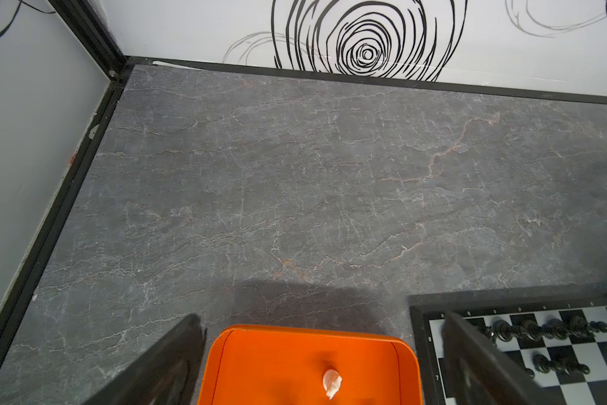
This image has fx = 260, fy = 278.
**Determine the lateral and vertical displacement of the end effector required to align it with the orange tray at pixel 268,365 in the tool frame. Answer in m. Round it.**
It's 0.05 m left and 0.19 m down.

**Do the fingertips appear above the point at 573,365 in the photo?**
Yes.

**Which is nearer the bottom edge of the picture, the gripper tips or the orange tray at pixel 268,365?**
The orange tray at pixel 268,365 is nearer the bottom of the picture than the gripper tips.

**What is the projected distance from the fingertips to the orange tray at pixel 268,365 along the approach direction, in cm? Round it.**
About 9 cm along the axis.

